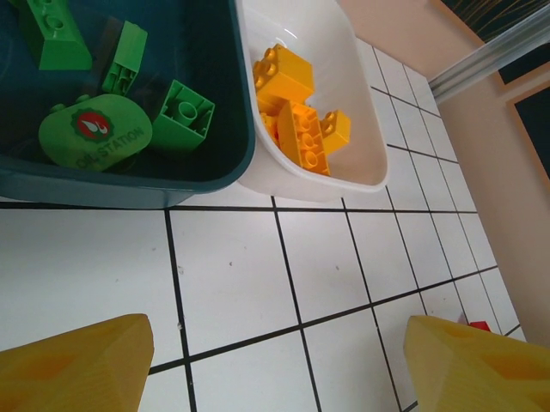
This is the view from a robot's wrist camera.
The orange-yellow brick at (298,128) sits twenty-one centimetres from the gripper's fingertips.
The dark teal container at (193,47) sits twenty-six centimetres from the gripper's fingertips.
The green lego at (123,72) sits twenty centimetres from the gripper's fingertips.
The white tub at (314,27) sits thirty-nine centimetres from the gripper's fingertips.
